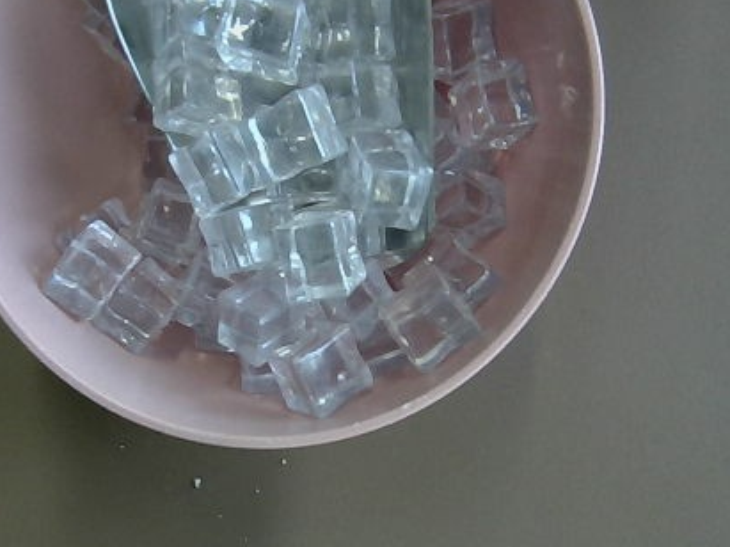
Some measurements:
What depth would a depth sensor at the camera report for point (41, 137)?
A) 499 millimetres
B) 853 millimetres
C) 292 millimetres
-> C
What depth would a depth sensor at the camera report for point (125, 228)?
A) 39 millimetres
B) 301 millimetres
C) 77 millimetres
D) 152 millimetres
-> B
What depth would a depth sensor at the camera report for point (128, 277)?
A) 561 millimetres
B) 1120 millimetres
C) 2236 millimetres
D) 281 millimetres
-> D
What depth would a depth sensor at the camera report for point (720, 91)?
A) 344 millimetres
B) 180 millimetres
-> A
